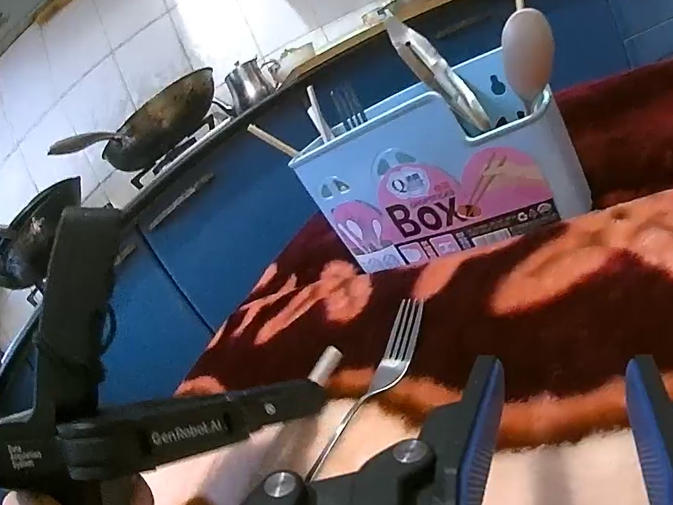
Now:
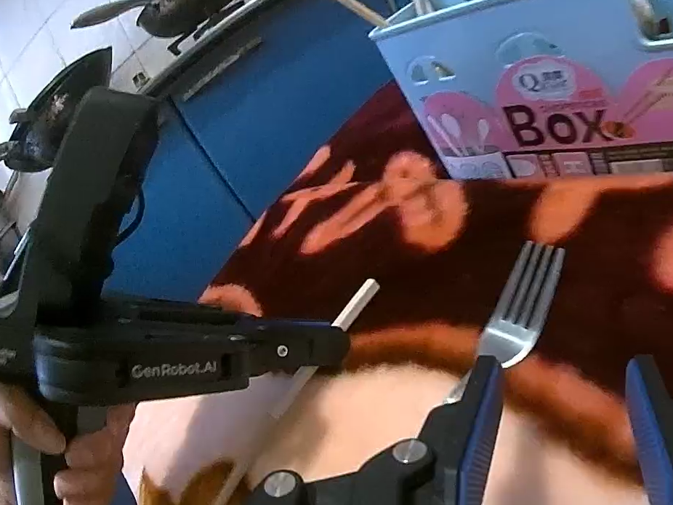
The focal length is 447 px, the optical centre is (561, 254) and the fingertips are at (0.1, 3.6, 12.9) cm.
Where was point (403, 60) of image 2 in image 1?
[314, 182]
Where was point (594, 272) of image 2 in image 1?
[450, 316]
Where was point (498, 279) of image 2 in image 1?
[388, 333]
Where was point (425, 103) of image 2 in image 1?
[334, 214]
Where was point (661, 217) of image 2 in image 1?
[500, 269]
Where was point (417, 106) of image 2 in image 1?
[329, 217]
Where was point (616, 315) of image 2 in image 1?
[460, 340]
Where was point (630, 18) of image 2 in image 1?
[456, 124]
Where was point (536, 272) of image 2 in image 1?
[407, 322]
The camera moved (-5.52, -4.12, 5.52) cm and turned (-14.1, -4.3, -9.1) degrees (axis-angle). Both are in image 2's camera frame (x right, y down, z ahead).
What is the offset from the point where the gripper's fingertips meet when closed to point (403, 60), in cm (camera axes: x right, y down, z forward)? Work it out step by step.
Match in image 1: (314, 182)
Lens distortion: too large to triangulate
Depth by eye ~ 21.6 cm
Right of the camera ~ -8.6 cm
Down from the camera ~ -10.6 cm
From the fingertips = (right, down, depth) - fingertips = (-8.6, -10.6, 21.6) - (0.1, 3.6, 12.9) = (-8.7, -14.2, 8.7) cm
Between the fingers? no
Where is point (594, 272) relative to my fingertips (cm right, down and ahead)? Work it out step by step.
Match in image 1: (450, 316)
Lens distortion: small
Corrected for the turn = (450, 316) rotated by (14.1, 4.3, 9.1) degrees = (485, 190)
Parallax in x = 485 - 594 = -109 px
Pixels from centre = 485 - 561 = -76 px
Depth = (focal length * move right - pixels from centre * move ahead) / parallax = (447 * (-5.52) - (-76) * 5.52) / (-109) = (-2467.44 - (-419.52)) / (-109) = -2047.92 / (-109) = 18.8 cm
Right of the camera = (x - centre x) * depth / focal length = (594 - 561) * 18.8 / 447 = 1.4 cm
Down from the camera = (y - centre y) * depth / focal length = (272 - 254) * 18.8 / 447 = 0.8 cm
From the fingertips = (right, down, depth) - fingertips = (1.4, 0.8, 18.8) - (0.1, 3.6, 12.9) = (1.3, -2.8, 5.9) cm
Between the fingers? no
